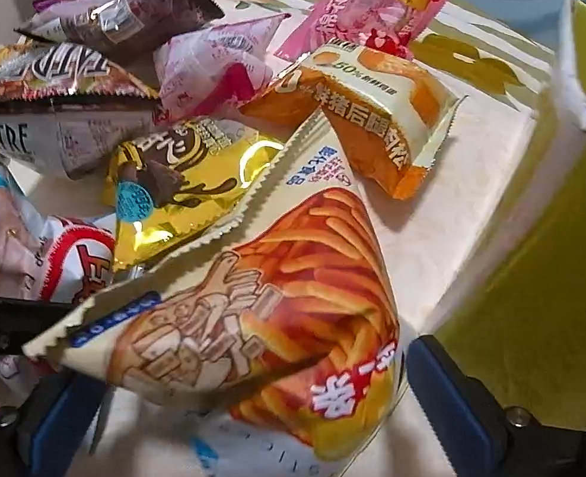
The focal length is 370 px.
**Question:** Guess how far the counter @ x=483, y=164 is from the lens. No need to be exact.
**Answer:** Roughly 8 inches.

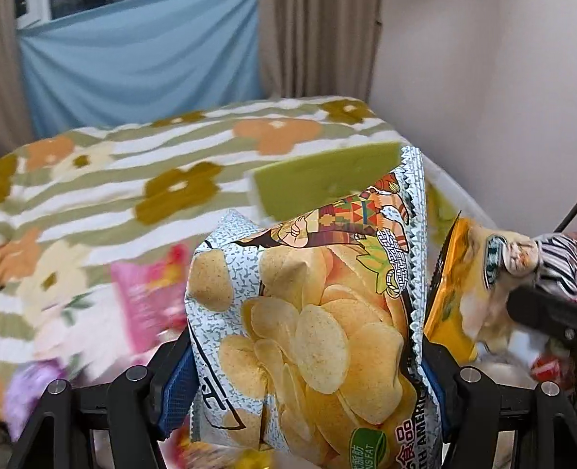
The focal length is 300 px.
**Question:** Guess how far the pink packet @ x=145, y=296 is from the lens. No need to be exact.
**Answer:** Roughly 13 inches.

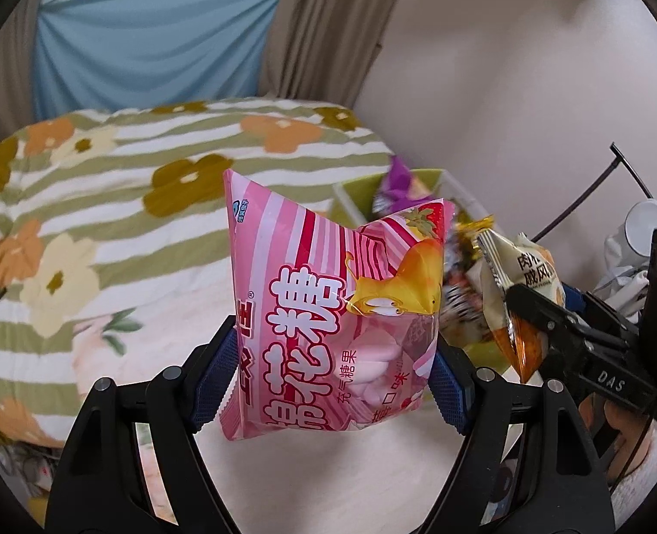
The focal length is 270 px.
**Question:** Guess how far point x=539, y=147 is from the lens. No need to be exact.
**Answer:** Roughly 24 inches.

